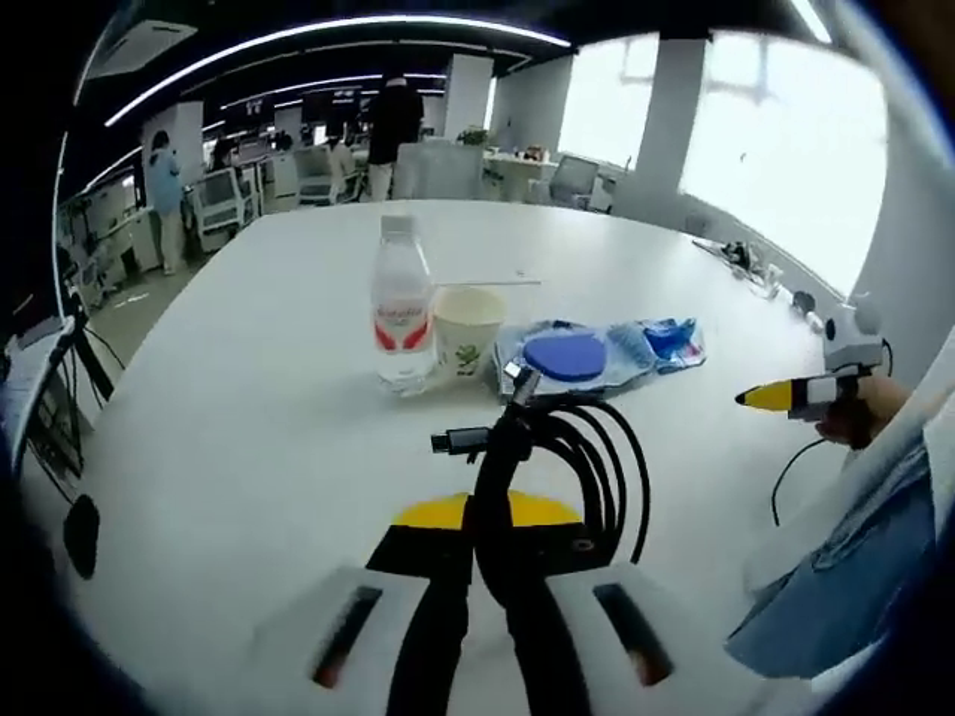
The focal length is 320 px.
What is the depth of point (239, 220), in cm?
185.5
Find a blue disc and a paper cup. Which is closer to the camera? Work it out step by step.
Blue disc: pixel (572, 358), depth ≈ 36.7 cm
Paper cup: pixel (469, 313), depth ≈ 30.1 cm
Comparison: 30.1 < 36.7
Closer: paper cup
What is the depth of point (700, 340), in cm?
47.1
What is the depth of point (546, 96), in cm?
367.0
